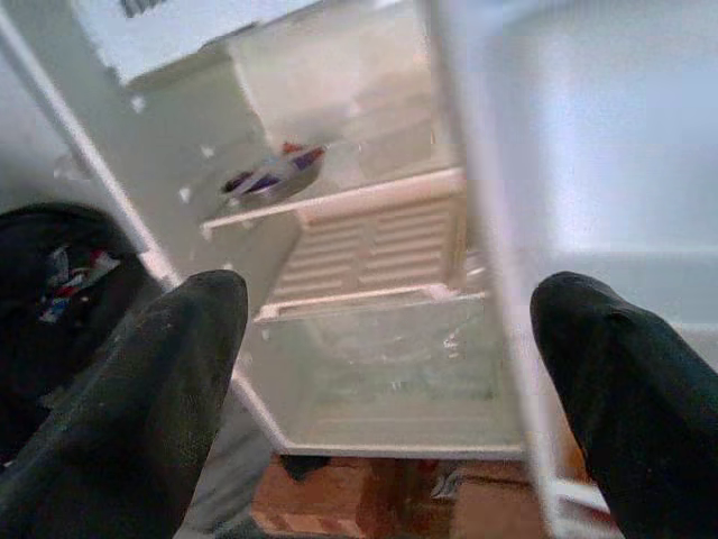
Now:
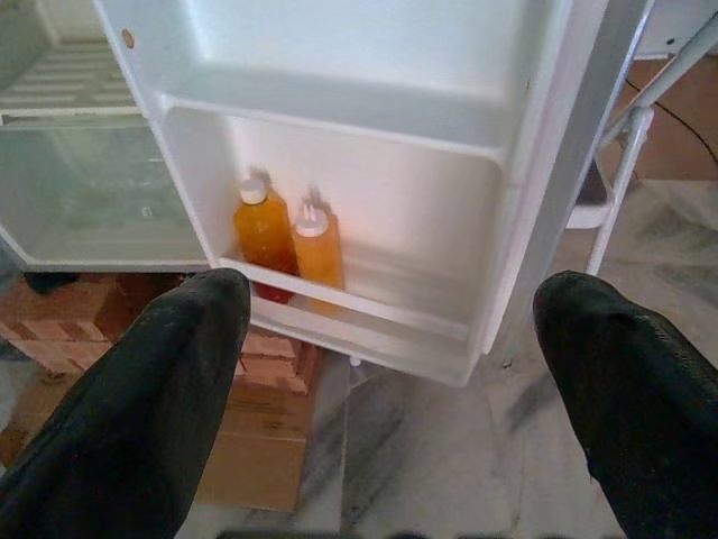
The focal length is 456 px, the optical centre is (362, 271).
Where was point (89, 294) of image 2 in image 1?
[344, 483]
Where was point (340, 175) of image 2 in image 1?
out of view
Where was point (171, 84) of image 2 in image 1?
hidden
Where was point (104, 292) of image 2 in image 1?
[359, 481]
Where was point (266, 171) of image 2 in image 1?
hidden
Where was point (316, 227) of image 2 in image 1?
out of view
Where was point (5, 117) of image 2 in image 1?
[279, 309]
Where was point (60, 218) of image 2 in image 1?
[310, 395]
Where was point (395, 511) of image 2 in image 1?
out of view
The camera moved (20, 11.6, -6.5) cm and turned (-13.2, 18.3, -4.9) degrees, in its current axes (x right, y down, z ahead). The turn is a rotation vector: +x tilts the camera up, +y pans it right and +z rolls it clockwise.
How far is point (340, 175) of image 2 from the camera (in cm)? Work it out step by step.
In image 1: out of view, so can't triangulate
Depth ~ 50.7 cm
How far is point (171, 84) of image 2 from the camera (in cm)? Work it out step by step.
In image 1: hidden, so can't triangulate
Depth ~ 41.0 cm
